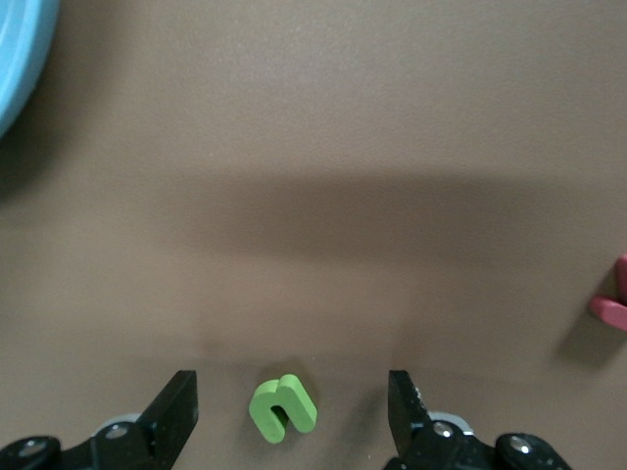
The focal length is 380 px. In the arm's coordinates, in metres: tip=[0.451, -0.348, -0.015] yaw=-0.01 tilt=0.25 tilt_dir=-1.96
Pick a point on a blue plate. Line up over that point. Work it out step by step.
Blue plate: pixel (26, 20)
Going straight down, the gripper lands at: (292, 382)
Gap right in the image ~ -0.059 m
Gap up in the image ~ 0.135 m
Image right, in the arm's axes = (cos(yaw), sin(yaw)) = (cos(-0.01), sin(-0.01)) = (1.000, -0.010)
Image up, in the arm's axes = (-sin(yaw), cos(yaw)) = (0.010, 1.000)
Move = gap right * image right + gap up * image up = -0.059 * (1.000, -0.010) + 0.135 * (0.010, 1.000) = (-0.058, 0.136) m
New position = tip + move = (0.451, -0.348) + (-0.058, 0.136) = (0.393, -0.212) m
Distance to move = sqrt((-0.058)**2 + 0.136**2) = 0.148 m
Lined up before the move (within 0.02 m)? 0.148 >= 0.02, so no
